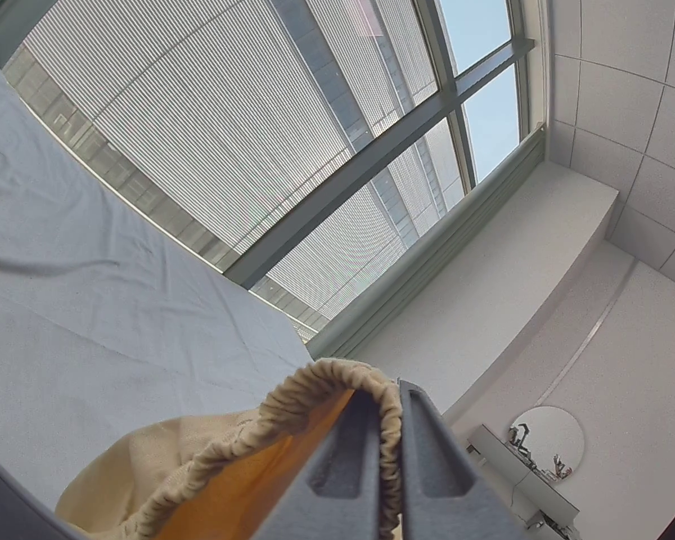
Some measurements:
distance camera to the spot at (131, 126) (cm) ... 90
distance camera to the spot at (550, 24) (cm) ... 121
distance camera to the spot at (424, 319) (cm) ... 210
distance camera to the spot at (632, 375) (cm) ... 173
